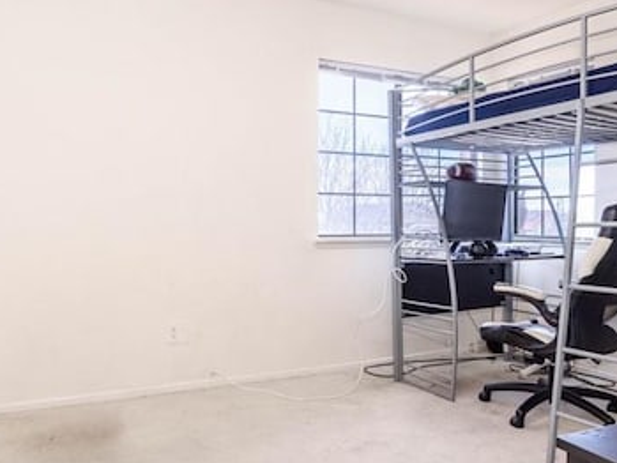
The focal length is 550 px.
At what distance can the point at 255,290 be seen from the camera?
3386 millimetres

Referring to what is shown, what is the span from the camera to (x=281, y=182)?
3.47 m

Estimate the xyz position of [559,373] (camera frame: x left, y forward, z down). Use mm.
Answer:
(-1009, 2353, 577)

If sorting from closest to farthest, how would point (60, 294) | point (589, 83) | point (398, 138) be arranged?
1. point (589, 83)
2. point (60, 294)
3. point (398, 138)

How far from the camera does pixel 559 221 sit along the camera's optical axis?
3968 millimetres

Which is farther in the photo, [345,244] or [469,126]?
[345,244]

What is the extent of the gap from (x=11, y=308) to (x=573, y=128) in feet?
10.0

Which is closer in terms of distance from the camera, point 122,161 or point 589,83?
point 589,83

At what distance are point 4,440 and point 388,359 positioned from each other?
240cm

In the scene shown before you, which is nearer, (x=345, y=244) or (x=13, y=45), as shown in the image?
(x=13, y=45)

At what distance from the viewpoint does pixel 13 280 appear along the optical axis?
2735 millimetres

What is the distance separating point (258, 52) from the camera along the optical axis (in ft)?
11.1

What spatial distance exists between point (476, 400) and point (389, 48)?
2.33 m

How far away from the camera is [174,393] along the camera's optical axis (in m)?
3.11

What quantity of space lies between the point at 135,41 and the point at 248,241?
4.36ft

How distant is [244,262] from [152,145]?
0.89 meters

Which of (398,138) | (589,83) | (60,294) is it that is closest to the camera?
(589,83)

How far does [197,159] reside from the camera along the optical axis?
3195 mm

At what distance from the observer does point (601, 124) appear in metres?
2.87

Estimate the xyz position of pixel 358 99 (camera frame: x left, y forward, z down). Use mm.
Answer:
(-330, 3847, -914)

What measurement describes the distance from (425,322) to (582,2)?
232cm

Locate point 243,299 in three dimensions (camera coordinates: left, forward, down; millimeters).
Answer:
(408, 3347, 415)

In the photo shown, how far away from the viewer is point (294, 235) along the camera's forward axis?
3.51m
